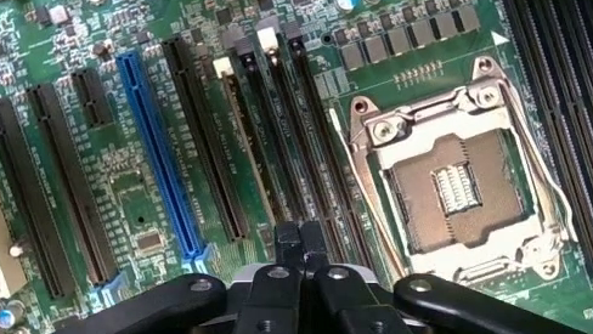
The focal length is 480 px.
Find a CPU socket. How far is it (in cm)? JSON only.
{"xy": [455, 193], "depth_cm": 20.6}
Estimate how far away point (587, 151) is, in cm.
20.2
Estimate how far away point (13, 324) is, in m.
0.211
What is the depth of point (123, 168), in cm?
21.0
